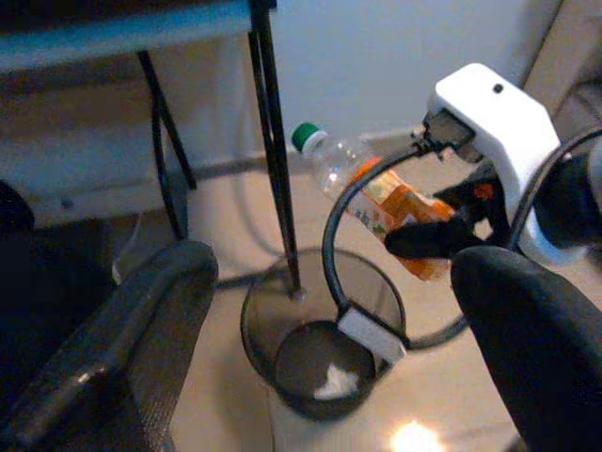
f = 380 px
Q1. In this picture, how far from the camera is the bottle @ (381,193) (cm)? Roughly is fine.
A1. 28 centimeters.

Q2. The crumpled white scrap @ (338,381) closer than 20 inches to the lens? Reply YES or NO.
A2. NO.

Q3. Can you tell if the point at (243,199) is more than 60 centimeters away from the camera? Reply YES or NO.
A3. YES.

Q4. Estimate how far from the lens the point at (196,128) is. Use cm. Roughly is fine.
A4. 91 centimeters.

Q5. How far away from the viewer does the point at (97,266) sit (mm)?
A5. 452 millimeters.

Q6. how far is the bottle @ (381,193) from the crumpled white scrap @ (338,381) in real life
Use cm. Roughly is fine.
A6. 57 centimeters.

